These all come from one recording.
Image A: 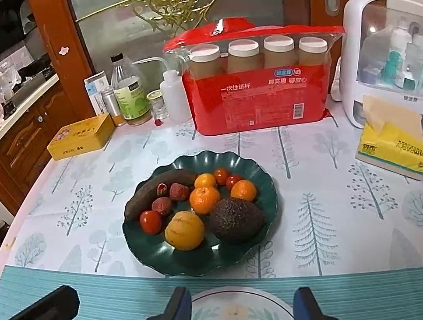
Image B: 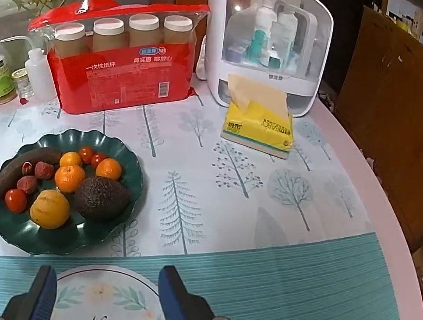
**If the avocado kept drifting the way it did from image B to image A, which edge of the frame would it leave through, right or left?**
Right

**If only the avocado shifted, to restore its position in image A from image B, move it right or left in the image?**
Right

